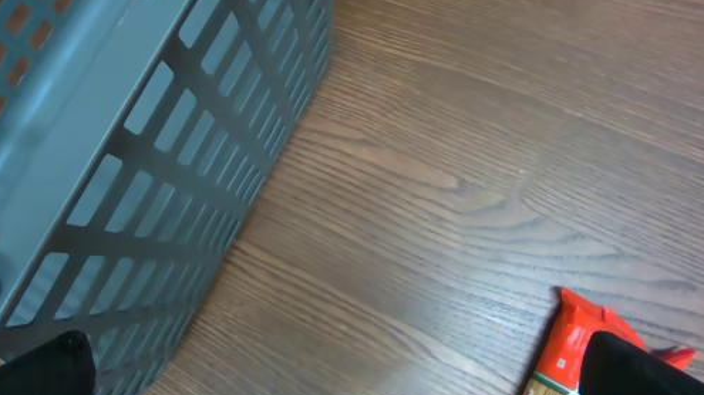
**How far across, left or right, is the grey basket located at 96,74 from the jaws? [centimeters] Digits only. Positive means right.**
-5.9

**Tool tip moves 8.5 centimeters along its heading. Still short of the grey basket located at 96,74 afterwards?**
no

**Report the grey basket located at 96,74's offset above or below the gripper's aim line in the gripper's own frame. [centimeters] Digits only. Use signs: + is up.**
4.8

